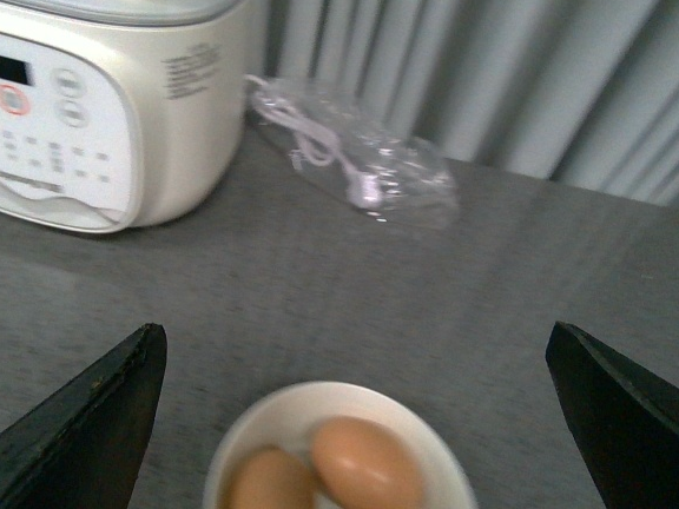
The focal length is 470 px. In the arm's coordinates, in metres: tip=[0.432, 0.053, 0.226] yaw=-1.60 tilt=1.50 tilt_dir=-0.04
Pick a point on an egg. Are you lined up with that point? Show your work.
Egg: pixel (364, 467)
Spot straight below the gripper: below the picture
Offset right in the picture ≈ 0.042 m
Offset up in the picture ≈ 0.049 m
Picture right, in the arm's axes = (cos(yaw), sin(yaw)) = (cos(-1.60), sin(-1.60)) = (-0.029, -1.000)
Picture up, in the arm's axes = (-sin(yaw), cos(yaw)) = (1.000, -0.029)
Move = offset right * picture right + offset up * picture up = 0.042 * (-0.029, -1.000) + 0.049 * (1.000, -0.029) = (0.048, -0.043) m
New position = tip + move = (0.432, 0.053) + (0.048, -0.043) = (0.480, 0.010) m
Length of the move = sqrt(0.048^2 + (-0.043)^2) = 0.064 m
Lined up (within 0.02 m)? 0.064 >= 0.02, so no
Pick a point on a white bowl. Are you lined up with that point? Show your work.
White bowl: pixel (283, 420)
Spot straight below the gripper: below the picture
Offset right in the picture ≈ 0.002 m
Offset up in the picture ≈ 0.069 m
Picture right, in the arm's axes = (cos(yaw), sin(yaw)) = (cos(-1.60), sin(-1.60)) = (-0.029, -1.000)
Picture up, in the arm's axes = (-sin(yaw), cos(yaw)) = (1.000, -0.029)
Move = offset right * picture right + offset up * picture up = 0.002 * (-0.029, -1.000) + 0.069 * (1.000, -0.029) = (0.069, -0.004) m
New position = tip + move = (0.432, 0.053) + (0.069, -0.004) = (0.501, 0.049) m
Length of the move = sqrt(0.069^2 + (-0.004)^2) = 0.069 m
Lined up (within 0.02 m)? 0.069 >= 0.02, so no
